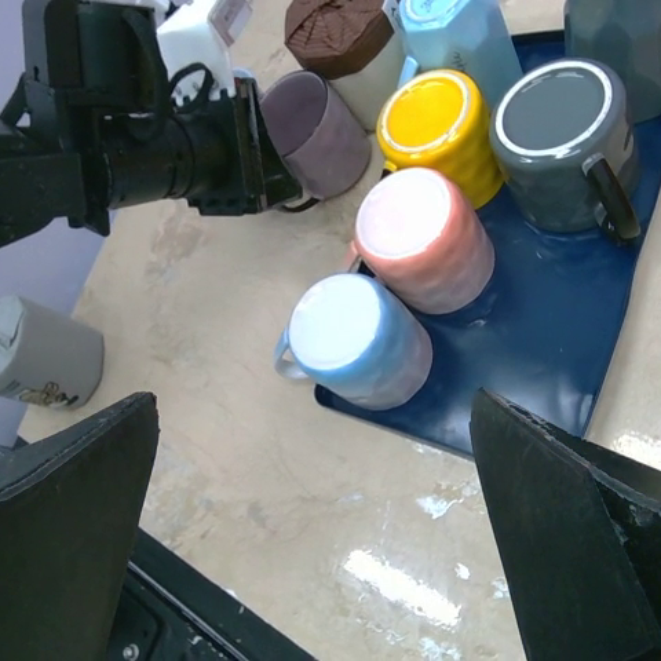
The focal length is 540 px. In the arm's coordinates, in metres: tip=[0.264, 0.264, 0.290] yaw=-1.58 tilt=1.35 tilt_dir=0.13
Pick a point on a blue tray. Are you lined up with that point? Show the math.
Blue tray: pixel (536, 338)
Going straight down, the gripper lands at: (528, 513)
Error right in the image ≈ 0.025 m
Error up in the image ≈ 0.120 m
Image right, in the arm's axes = (cos(yaw), sin(yaw)) = (cos(-1.58), sin(-1.58)) = (-0.009, -1.000)
Image up, in the arm's axes = (-sin(yaw), cos(yaw)) = (1.000, -0.009)
Move = error right × image right + error up × image up = 0.025 × (-0.009, -1.000) + 0.120 × (1.000, -0.009) = (0.120, -0.026) m
New position = tip + move = (0.264, 0.264) + (0.120, -0.026) = (0.384, 0.238) m
Length of the move = √(0.120² + (-0.026)²) = 0.123 m
Lined up (within 0.02 m)? 0.123 ≥ 0.02, so no
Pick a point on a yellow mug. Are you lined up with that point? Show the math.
Yellow mug: pixel (433, 124)
Going straight down, the gripper lands at: (528, 513)
Error right in the image ≈ -0.004 m
Error up in the image ≈ 0.264 m
Image right, in the arm's axes = (cos(yaw), sin(yaw)) = (cos(-1.58), sin(-1.58)) = (-0.009, -1.000)
Image up, in the arm's axes = (-sin(yaw), cos(yaw)) = (1.000, -0.009)
Move = error right × image right + error up × image up = -0.004 × (-0.009, -1.000) + 0.264 × (1.000, -0.009) = (0.264, 0.002) m
New position = tip + move = (0.264, 0.264) + (0.264, 0.002) = (0.528, 0.266) m
Length of the move = √(0.264² + 0.002²) = 0.264 m
Lined up (within 0.02 m)? 0.264 ≥ 0.02, so no
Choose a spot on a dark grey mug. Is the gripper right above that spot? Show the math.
Dark grey mug: pixel (561, 130)
Going straight down, the gripper lands at: (528, 513)
Error right in the image ≈ 0.075 m
Error up in the image ≈ 0.216 m
Image right, in the arm's axes = (cos(yaw), sin(yaw)) = (cos(-1.58), sin(-1.58)) = (-0.009, -1.000)
Image up, in the arm's axes = (-sin(yaw), cos(yaw)) = (1.000, -0.009)
Move = error right × image right + error up × image up = 0.075 × (-0.009, -1.000) + 0.216 × (1.000, -0.009) = (0.215, -0.077) m
New position = tip + move = (0.264, 0.264) + (0.215, -0.077) = (0.479, 0.187) m
Length of the move = √(0.215² + (-0.077)²) = 0.228 m
Lined up (within 0.02 m)? 0.228 ≥ 0.02, so no
